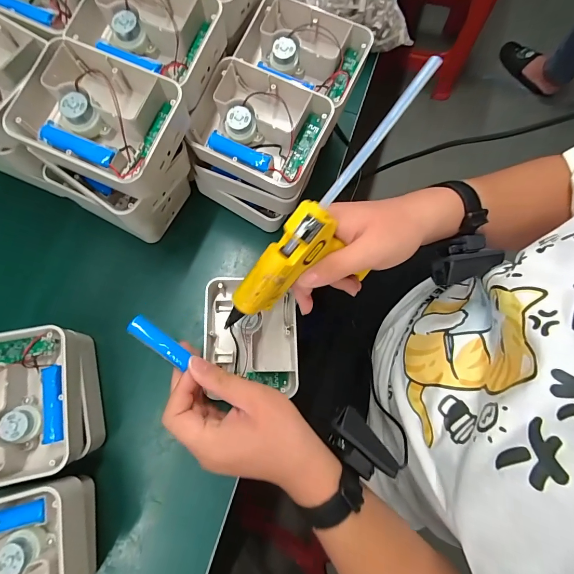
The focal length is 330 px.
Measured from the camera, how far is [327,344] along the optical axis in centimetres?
61.1

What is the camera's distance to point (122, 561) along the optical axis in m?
0.331

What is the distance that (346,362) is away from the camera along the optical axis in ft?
1.987

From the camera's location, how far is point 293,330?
364mm

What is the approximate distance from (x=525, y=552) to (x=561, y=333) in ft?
0.456

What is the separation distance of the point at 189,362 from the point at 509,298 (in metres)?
0.280

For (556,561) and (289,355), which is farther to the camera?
(289,355)

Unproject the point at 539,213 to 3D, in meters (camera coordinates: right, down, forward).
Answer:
(0.256, -0.077, 0.365)

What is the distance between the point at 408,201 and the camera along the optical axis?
0.326m

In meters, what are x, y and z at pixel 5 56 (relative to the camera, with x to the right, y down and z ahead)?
(-0.284, -0.232, 0.295)

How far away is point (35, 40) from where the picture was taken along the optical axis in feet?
0.869

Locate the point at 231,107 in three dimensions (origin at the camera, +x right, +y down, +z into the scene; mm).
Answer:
(-56, -178, 314)

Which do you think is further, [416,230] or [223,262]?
[223,262]

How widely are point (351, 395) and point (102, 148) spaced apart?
0.520 m

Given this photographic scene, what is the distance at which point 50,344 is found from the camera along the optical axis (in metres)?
0.312

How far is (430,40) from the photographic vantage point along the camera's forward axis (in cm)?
145.2

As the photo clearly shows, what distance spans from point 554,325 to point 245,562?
52.9 centimetres

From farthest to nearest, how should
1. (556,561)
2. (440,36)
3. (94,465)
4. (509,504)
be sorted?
(440,36), (94,465), (509,504), (556,561)

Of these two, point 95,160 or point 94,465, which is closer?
point 95,160

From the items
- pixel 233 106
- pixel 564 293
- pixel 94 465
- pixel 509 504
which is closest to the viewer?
pixel 509 504

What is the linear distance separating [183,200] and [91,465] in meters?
0.320

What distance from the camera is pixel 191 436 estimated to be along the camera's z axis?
265 mm

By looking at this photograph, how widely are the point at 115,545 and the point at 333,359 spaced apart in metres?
0.396
